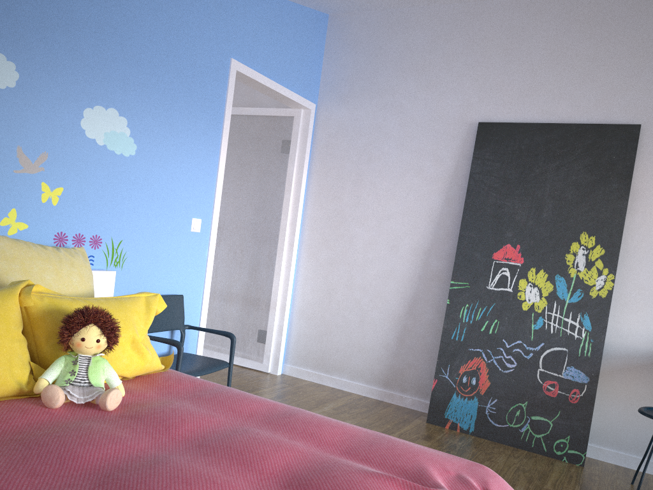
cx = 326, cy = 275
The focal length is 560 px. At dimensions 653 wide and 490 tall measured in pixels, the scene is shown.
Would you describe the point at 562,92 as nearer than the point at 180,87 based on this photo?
No

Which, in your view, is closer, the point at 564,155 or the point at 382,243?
the point at 564,155

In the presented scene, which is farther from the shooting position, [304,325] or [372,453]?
[304,325]

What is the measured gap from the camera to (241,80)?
374cm

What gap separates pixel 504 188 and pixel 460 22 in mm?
1211

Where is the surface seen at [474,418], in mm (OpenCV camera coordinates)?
(934, 898, 3571)

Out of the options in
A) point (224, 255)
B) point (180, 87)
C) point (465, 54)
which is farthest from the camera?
point (224, 255)

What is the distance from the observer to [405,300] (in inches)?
159

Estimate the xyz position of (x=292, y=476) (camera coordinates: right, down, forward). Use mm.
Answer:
(-91, 537, 1514)

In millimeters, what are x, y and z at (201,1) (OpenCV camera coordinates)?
(-705, -1545, 3179)

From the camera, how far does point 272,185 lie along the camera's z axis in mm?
4446

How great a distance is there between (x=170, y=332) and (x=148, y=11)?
175cm

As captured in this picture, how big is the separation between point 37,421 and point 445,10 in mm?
3609

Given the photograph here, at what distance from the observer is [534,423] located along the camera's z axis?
3404 millimetres

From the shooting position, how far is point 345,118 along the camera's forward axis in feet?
14.0

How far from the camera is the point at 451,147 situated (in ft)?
12.7

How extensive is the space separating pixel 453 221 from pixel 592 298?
3.34ft

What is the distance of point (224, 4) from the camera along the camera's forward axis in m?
3.35

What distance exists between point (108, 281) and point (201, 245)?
77 cm

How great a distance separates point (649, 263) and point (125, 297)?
2.89 m

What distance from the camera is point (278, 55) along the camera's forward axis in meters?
3.88

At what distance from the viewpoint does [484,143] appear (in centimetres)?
373

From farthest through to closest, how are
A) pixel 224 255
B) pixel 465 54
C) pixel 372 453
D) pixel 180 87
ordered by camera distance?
1. pixel 224 255
2. pixel 465 54
3. pixel 180 87
4. pixel 372 453
